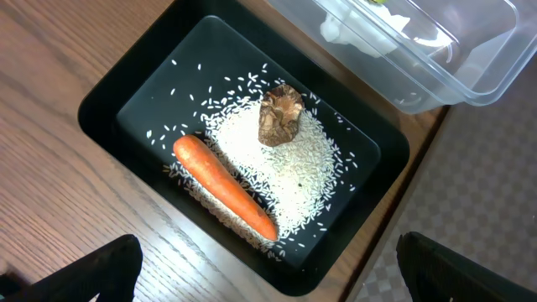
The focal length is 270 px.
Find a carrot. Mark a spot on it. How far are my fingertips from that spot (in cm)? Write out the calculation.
Where the fingertips would meet: pixel (267, 247), depth ~ 9.5 cm
Carrot: pixel (196, 158), depth ~ 25.3 cm
Ahead = object depth - fingertip depth = 25.3 - 9.5 = 15.8 cm
Right of the fingertips ~ -6.7 cm
Down from the fingertips ~ -2.8 cm
Total distance = sqrt(ahead**2 + right**2 + down**2) = sqrt(15.8**2 + (-6.7)**2 + (-2.8)**2) = 17.4 cm
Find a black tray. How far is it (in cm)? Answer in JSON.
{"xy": [230, 44], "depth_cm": 29.6}
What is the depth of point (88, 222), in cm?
27.3
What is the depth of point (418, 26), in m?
0.300
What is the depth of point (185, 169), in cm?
28.1
